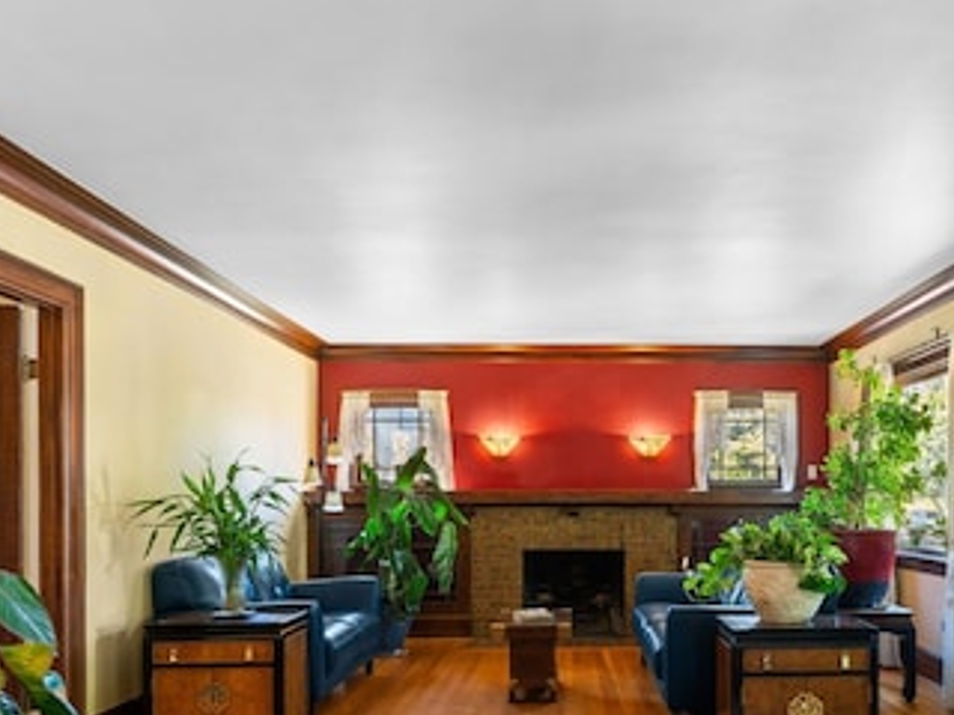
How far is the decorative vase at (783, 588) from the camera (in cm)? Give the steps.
Edges: (746, 592), (824, 592)
Real size ≈ 35.7 cm
Size in the image = 824 − 746 = 78 px
Focal length ≈ 850 px
Distance = focal length × real size ÷ size in the image = 850 × 35.7 ÷ 78 = 389.0 cm
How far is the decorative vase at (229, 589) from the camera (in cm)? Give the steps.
Edges: (221, 558), (231, 615)
Real size ≈ 30.0 cm
Size in the image = √((231 − 221)² + (615 − 558)²) = 58 px
Distance = focal length × real size ÷ size in the image = 850 × 30.0 ÷ 58 = 439.7 cm
